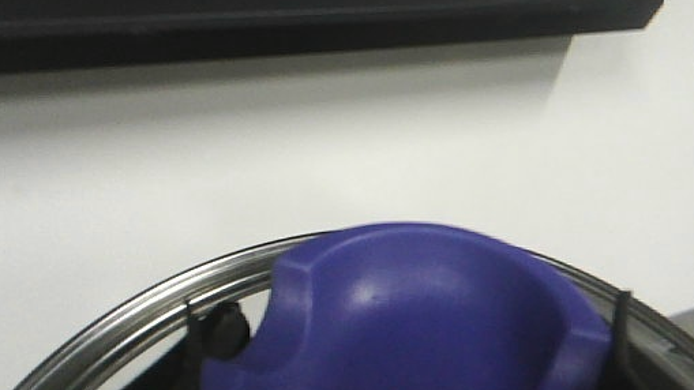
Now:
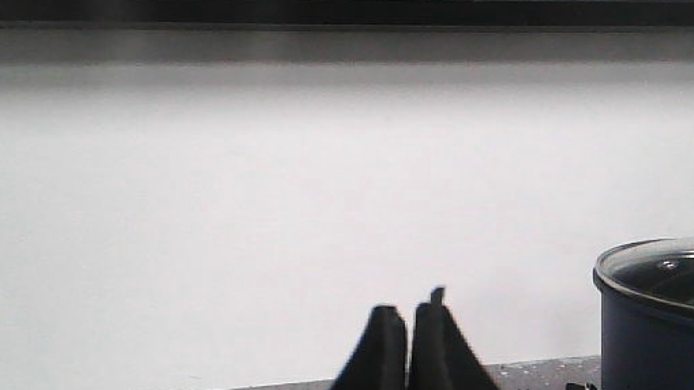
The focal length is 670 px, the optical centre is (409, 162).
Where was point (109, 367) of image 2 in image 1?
out of view
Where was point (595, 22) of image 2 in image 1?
[351, 46]
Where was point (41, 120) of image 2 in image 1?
out of view
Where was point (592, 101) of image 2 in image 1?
[355, 125]
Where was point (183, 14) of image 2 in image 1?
out of view
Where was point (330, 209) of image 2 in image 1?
out of view
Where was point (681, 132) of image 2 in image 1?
[467, 152]
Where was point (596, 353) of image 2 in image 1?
out of view
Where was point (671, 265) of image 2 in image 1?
out of view
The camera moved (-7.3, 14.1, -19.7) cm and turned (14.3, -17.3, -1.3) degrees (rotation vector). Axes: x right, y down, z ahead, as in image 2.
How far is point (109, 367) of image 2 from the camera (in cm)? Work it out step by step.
In image 1: out of view, so can't triangulate
Depth by eye ≈ 54.9 cm
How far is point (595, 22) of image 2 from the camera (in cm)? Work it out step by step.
In image 1: (351, 46)
Lens distortion: small
With the camera's turn undone = (351, 46) rotated by (-14.3, 17.3, 1.3) degrees = (557, 216)
Shift in y = 216 - 22 = 194 px
Pixels from centre = 216 - 162 = 54 px
Depth = (focal length · move down - pixels from centre · move ahead) / shift = (670 · 14.1 - 54 · (-19.7)) / 194 = (9447 - (-1063.8)) / 194 = 10510.8 / 194 = 54.2 cm
